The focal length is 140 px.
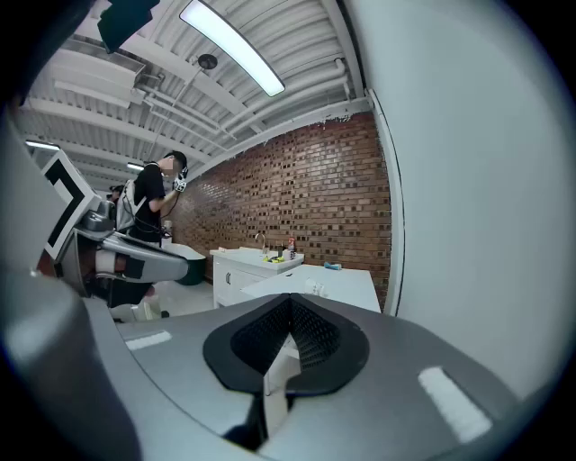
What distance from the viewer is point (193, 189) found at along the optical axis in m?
3.113

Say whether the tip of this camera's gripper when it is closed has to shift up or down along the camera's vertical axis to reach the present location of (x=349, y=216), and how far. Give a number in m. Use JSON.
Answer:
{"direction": "up", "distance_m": 0.153}

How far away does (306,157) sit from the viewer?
59.88 inches

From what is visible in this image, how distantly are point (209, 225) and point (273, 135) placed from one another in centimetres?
201.2

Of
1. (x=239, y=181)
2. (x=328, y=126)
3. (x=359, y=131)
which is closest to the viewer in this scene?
(x=359, y=131)

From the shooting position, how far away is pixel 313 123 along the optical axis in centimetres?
152.0

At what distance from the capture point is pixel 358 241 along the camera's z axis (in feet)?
3.850

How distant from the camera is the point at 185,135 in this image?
2100mm

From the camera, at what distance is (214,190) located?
2.482 metres

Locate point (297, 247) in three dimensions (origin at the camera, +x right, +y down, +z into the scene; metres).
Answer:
(0.085, 0.222, 1.479)

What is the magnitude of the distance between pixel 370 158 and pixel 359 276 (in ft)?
3.679

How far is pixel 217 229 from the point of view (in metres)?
2.290

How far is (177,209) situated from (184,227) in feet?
3.422

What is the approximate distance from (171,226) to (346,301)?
17.655 ft

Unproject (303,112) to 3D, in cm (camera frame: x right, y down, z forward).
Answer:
(22.0, -179.0, 175.7)

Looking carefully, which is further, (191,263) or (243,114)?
(191,263)

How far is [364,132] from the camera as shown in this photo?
1.195m

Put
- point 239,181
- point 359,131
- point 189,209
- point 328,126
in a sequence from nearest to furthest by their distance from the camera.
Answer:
1. point 359,131
2. point 328,126
3. point 239,181
4. point 189,209

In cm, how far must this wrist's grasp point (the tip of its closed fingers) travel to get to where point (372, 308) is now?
50.9

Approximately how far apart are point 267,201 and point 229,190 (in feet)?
3.124

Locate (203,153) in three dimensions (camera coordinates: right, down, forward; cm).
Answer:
(-212.2, -181.8, 278.8)

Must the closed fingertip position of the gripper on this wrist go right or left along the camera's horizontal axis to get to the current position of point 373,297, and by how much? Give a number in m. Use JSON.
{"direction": "right", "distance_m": 0.376}

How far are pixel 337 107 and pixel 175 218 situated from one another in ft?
16.756

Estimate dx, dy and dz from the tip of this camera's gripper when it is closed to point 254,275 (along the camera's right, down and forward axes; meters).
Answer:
(-0.308, 0.375, 1.041)

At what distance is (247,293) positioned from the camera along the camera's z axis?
55.8 centimetres

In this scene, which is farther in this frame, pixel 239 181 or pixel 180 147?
pixel 180 147

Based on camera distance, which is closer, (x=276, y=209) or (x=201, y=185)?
(x=276, y=209)
